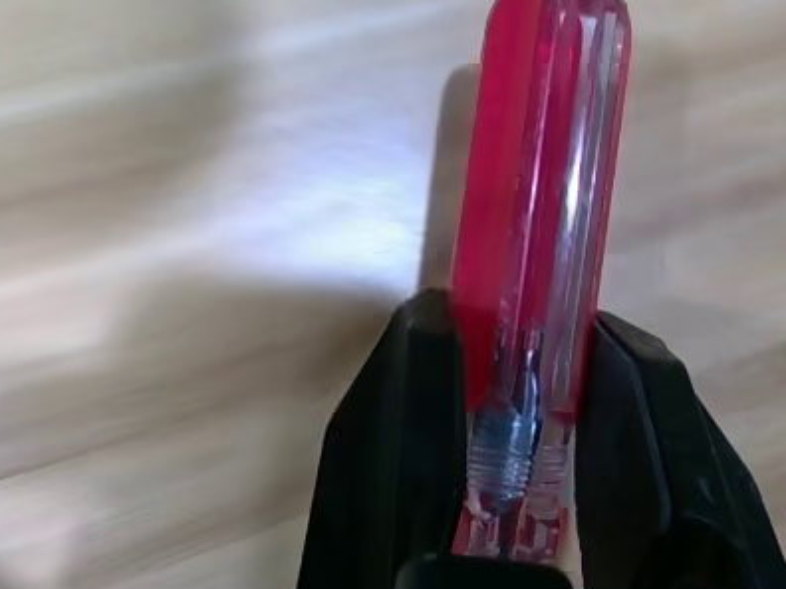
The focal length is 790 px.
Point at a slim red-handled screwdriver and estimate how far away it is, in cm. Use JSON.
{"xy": [538, 149], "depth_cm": 11.8}
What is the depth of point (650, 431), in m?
0.097
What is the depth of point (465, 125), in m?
0.148
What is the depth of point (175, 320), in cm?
13.9
